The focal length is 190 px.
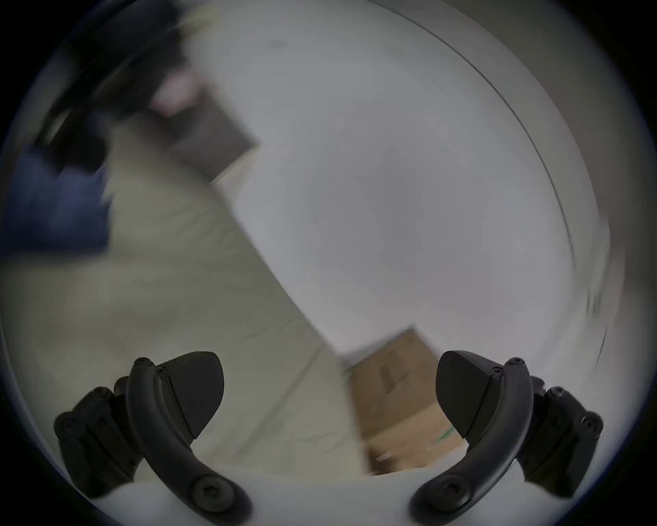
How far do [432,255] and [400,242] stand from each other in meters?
0.222

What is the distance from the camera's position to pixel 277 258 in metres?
1.113

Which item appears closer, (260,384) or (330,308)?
(260,384)

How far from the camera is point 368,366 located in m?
1.051

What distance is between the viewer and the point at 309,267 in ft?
3.642

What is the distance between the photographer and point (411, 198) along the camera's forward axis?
1047mm

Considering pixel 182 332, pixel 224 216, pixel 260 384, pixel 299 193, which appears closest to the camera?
pixel 182 332

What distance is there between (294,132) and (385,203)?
725 mm

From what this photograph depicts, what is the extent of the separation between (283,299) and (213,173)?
2.860 ft

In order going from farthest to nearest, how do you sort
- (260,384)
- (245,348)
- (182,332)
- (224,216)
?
(224,216) → (245,348) → (260,384) → (182,332)

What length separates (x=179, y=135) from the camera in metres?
0.557

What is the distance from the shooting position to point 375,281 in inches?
43.37

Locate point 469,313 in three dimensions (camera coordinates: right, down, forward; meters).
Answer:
(0.975, 0.346, 1.091)

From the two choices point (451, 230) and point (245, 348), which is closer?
point (245, 348)

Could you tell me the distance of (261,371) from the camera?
49.3 centimetres

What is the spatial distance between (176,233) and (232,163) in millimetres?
750

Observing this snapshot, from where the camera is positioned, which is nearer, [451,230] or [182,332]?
[182,332]

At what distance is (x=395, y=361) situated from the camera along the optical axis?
0.932 metres

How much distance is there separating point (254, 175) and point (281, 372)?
1080 mm

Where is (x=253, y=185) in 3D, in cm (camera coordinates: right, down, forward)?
(-46.1, -48.3, 108.2)

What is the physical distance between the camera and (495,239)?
1.032 m

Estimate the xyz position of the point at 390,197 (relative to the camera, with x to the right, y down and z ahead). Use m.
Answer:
(0.363, -0.386, 1.053)

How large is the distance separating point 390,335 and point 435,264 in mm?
520
